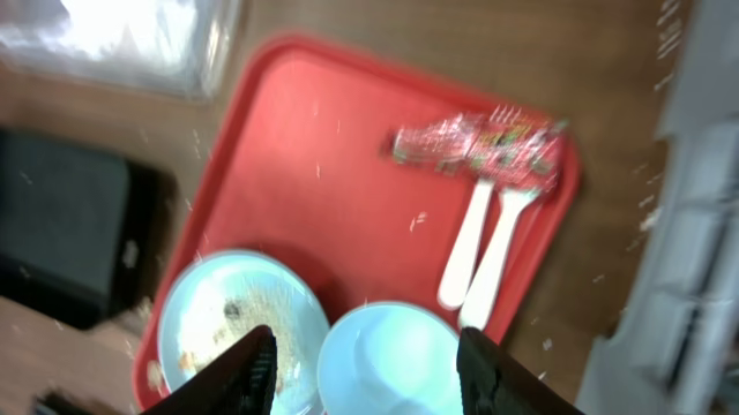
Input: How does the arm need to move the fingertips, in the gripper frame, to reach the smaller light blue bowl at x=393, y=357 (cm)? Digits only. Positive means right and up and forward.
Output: [+2.2, -17.5, +16.1]
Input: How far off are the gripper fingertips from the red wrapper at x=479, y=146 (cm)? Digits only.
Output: 22.8
